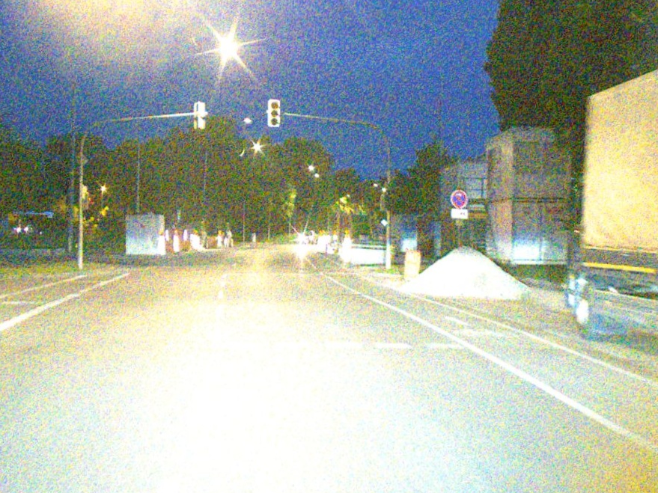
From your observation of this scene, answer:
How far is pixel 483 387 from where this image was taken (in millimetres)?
12355

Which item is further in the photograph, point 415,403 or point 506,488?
point 415,403

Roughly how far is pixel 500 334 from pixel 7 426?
1075 cm

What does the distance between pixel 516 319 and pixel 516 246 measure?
26687 millimetres

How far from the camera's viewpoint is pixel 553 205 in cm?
4950

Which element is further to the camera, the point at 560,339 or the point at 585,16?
the point at 585,16

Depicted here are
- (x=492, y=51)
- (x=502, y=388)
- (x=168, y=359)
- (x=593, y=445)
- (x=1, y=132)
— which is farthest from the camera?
(x=492, y=51)

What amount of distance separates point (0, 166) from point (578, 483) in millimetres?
50893

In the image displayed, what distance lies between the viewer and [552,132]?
4941 cm

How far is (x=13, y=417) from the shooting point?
10.3 metres

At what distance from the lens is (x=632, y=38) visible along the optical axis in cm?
3858

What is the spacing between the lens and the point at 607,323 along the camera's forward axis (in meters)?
18.5

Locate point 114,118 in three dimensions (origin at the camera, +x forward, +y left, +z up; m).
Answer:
(48.78, 8.65, 4.92)

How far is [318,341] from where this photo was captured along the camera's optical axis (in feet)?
56.7

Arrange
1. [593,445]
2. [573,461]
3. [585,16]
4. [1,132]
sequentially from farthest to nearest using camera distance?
1. [1,132]
2. [585,16]
3. [593,445]
4. [573,461]

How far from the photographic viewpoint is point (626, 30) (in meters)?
38.3

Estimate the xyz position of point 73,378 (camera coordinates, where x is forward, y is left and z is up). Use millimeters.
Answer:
(12989, 2736, -1350)

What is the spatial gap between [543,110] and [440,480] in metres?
52.2

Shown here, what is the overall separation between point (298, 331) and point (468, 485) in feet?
38.8

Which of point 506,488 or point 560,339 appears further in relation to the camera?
point 560,339

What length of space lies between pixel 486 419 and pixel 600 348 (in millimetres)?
7510

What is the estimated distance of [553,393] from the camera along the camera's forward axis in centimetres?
1196

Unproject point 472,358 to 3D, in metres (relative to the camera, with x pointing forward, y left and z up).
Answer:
(15.16, -1.80, -1.34)
